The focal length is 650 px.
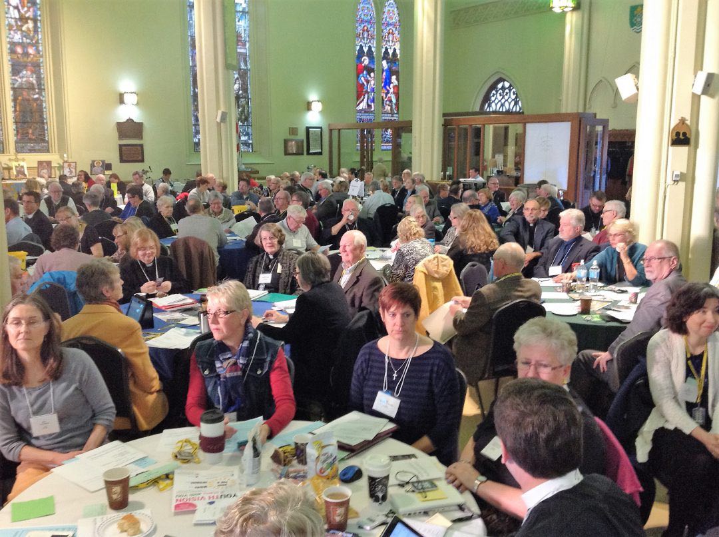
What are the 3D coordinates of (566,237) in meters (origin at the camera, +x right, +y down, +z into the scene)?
(1.95, -0.29, 6.13)

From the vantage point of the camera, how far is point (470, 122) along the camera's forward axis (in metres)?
14.2

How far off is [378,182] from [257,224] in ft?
17.8

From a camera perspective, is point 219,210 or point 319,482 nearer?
point 319,482

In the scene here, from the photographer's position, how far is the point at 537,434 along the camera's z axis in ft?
5.72

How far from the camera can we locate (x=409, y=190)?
1163 centimetres

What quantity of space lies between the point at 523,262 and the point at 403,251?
4.77ft

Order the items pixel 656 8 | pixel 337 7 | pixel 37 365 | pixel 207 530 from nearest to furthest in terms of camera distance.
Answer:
pixel 207 530 → pixel 37 365 → pixel 656 8 → pixel 337 7

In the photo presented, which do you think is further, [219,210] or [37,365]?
[219,210]

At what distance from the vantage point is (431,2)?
1362cm

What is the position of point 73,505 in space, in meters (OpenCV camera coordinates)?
(-0.95, 0.79, 2.17)

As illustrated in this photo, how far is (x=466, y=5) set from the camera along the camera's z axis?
1945 centimetres

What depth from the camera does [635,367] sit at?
10.8ft

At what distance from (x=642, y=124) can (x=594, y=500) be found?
5.89m

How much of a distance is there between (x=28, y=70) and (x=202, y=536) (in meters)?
14.9

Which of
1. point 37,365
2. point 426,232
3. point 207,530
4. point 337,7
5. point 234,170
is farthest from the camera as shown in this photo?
point 337,7

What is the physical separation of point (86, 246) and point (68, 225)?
4.49 feet

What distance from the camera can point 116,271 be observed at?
347cm

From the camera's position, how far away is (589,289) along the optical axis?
5406 mm

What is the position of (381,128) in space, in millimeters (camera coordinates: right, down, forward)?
(578, -3616, 16906)

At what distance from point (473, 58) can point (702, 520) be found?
1827cm

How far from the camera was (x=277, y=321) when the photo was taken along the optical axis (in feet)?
14.4

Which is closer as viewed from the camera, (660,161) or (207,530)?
(207,530)
